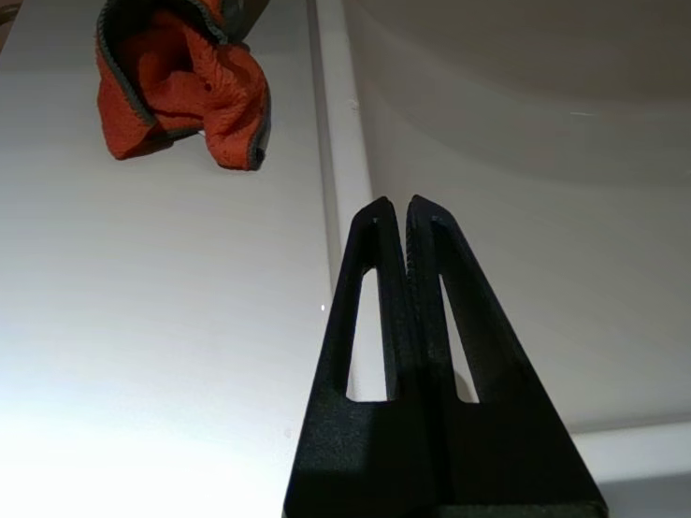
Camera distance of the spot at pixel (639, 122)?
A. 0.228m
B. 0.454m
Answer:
B
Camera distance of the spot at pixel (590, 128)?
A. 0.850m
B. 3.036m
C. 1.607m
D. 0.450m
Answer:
D
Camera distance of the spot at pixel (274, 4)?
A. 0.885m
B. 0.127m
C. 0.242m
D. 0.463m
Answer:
D
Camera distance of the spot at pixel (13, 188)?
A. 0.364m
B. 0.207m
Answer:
A
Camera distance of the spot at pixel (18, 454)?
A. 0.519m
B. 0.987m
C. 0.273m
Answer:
C
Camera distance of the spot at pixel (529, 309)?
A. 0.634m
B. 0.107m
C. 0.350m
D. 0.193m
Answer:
C
